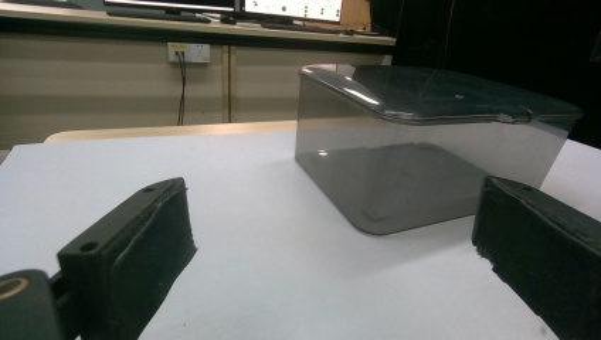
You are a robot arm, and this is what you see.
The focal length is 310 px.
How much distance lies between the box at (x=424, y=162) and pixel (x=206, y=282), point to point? about 17.1 cm
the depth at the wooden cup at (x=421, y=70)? No wooden cup in view, so I can't say.
